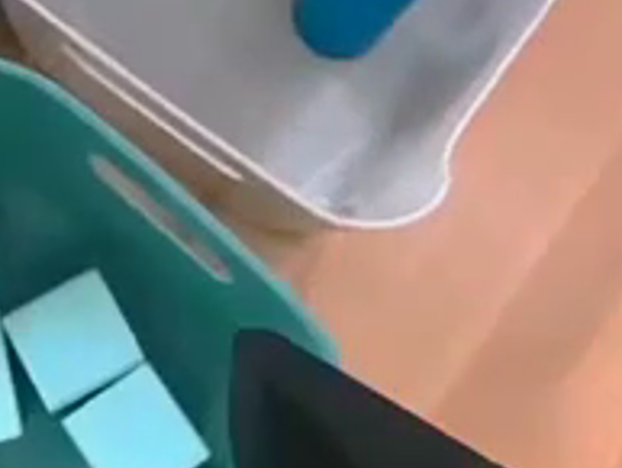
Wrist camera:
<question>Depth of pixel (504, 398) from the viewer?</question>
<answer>33.4 cm</answer>
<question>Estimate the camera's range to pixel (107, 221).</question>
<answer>28.7 cm</answer>
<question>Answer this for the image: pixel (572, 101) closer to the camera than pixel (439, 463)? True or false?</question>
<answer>False</answer>
